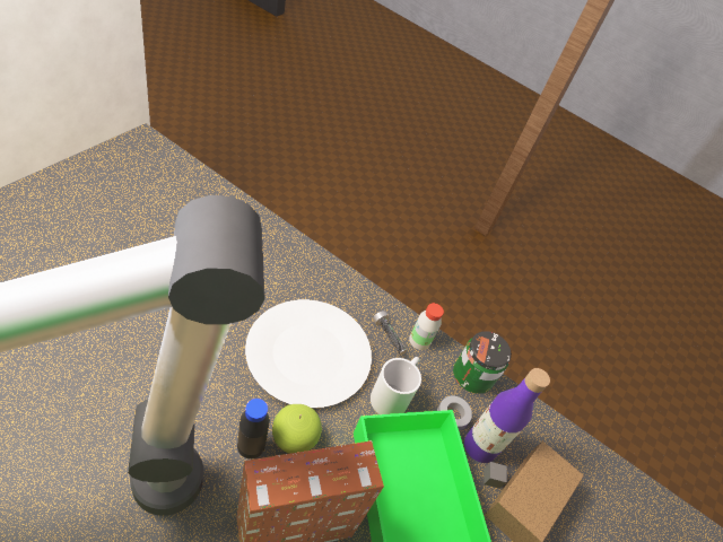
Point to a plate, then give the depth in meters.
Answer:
(308, 353), 1.018 meters

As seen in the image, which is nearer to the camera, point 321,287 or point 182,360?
point 182,360

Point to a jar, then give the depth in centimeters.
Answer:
(481, 363), 97.5 centimeters

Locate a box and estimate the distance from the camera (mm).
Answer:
(534, 496), 871 mm

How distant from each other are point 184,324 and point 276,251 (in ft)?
2.18

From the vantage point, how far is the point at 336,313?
3.533 ft

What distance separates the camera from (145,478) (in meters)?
0.71

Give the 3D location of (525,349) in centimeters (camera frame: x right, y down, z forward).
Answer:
(62.9, 30.1, 217.7)

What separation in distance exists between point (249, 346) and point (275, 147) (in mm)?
1830

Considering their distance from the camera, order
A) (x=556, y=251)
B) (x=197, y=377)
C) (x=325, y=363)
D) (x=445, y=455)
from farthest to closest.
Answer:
1. (x=556, y=251)
2. (x=325, y=363)
3. (x=445, y=455)
4. (x=197, y=377)

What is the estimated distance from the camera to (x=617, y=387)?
214.7 centimetres

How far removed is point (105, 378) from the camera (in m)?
0.91

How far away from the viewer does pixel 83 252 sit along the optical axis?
3.496 ft

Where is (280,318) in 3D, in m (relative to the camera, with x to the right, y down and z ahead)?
(-0.149, 0.088, 1.046)

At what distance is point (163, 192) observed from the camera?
3.970 ft

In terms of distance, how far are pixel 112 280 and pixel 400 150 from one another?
2.50m

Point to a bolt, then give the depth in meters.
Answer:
(389,331), 1.068 meters

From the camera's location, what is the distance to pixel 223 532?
80.2 cm

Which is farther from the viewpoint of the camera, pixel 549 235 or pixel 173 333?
pixel 549 235

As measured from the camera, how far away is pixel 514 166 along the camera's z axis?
2283 mm

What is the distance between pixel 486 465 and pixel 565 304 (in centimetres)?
158.0
